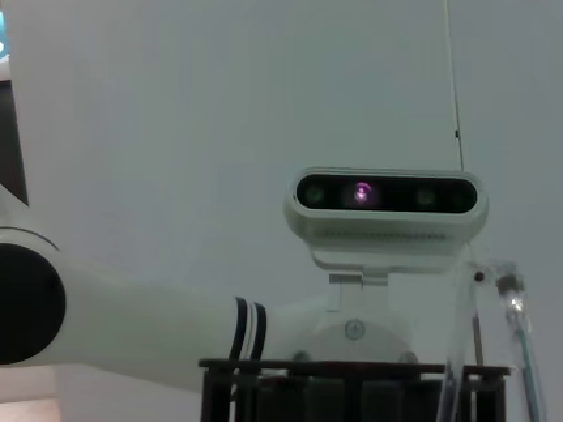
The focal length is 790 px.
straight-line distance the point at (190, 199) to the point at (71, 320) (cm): 35
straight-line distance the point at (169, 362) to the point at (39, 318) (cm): 7
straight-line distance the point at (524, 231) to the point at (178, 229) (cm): 31
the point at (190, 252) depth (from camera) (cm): 73
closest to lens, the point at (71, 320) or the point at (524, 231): point at (71, 320)
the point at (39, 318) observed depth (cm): 37
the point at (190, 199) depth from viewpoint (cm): 72
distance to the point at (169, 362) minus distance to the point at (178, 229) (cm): -32
